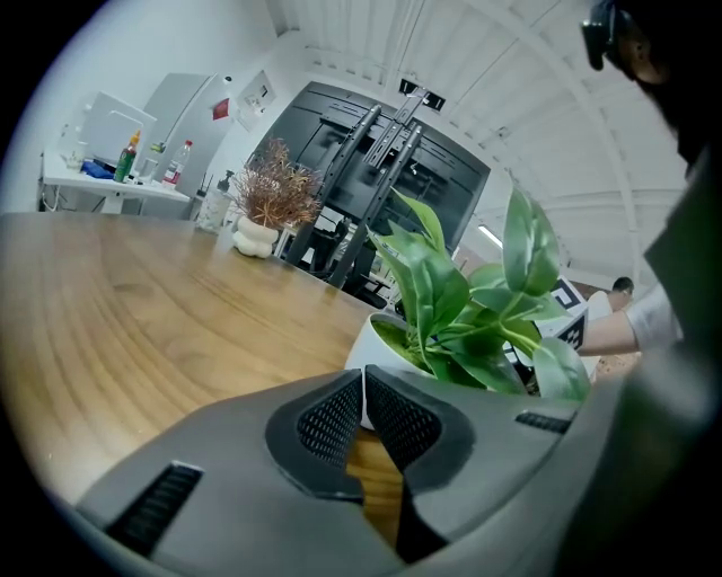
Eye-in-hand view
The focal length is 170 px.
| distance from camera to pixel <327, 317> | 31.2 centimeters |
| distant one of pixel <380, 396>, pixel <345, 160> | pixel <345, 160> |
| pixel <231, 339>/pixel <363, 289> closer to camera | pixel <231, 339> |
